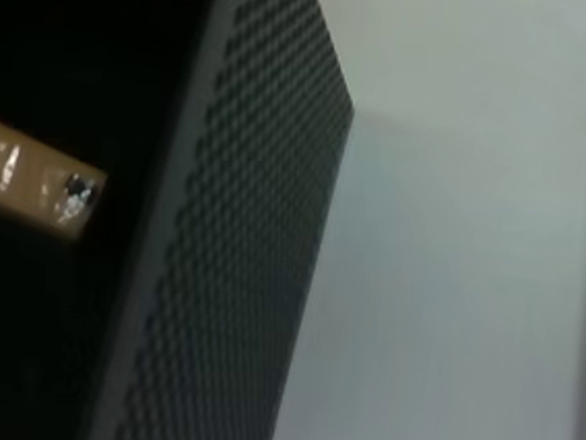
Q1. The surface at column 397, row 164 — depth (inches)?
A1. 8.3

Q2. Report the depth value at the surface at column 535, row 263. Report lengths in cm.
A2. 20.6

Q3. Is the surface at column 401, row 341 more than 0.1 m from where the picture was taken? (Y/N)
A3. Y

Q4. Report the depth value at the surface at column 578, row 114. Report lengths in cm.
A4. 20.8

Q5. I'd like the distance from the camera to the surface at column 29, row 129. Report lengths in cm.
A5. 21.6

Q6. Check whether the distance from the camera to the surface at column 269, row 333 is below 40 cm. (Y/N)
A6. Y

